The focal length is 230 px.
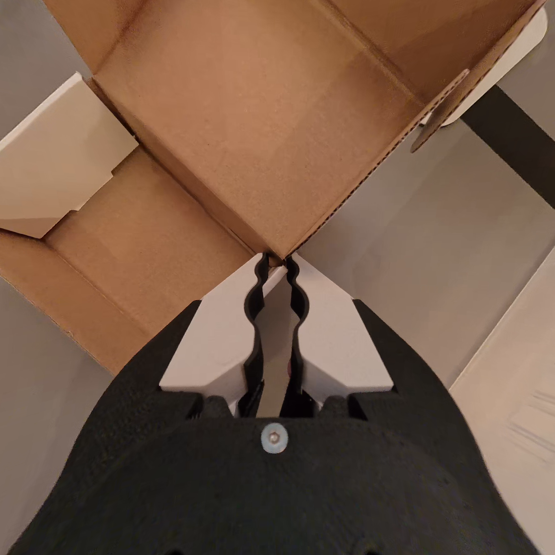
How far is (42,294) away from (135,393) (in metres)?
0.113

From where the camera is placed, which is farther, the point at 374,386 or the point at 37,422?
the point at 37,422

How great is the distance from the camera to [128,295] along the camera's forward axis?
172mm

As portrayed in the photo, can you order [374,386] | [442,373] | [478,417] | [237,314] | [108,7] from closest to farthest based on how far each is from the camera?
[374,386] → [237,314] → [108,7] → [478,417] → [442,373]

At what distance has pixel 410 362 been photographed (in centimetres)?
7.1

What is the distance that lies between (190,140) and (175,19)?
0.058m

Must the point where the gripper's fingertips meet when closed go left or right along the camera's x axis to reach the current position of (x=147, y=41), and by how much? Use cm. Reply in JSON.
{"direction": "left", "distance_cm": 6.8}

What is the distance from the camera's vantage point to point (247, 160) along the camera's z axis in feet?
0.405

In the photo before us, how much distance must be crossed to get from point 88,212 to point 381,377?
0.214 meters

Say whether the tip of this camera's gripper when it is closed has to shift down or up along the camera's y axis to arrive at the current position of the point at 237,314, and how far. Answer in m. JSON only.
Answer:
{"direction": "down", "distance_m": 0.029}

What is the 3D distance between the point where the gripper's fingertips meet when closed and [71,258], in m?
0.151

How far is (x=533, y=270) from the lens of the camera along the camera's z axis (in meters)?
0.197

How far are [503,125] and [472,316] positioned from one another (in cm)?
17.0

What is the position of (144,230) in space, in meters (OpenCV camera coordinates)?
(-0.100, -0.035, 0.174)

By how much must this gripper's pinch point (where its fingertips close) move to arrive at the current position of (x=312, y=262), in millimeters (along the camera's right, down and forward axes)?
(28, 3, 34)

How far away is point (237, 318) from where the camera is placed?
0.085 m

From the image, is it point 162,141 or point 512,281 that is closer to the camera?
point 162,141

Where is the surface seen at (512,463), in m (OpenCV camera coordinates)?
(0.123, 0.097, 0.121)

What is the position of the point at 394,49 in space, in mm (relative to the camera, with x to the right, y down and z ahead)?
(54, -105, 107)

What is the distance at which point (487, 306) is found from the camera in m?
0.192

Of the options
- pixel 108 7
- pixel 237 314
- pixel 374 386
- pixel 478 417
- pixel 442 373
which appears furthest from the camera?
pixel 442 373

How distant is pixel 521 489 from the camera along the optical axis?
0.368 feet

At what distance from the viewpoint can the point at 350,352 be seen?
73 mm

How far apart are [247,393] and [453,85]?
19.8 centimetres

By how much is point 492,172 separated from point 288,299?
20.7 centimetres

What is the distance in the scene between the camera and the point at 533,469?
4.45 inches

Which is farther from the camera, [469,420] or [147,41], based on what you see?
[469,420]
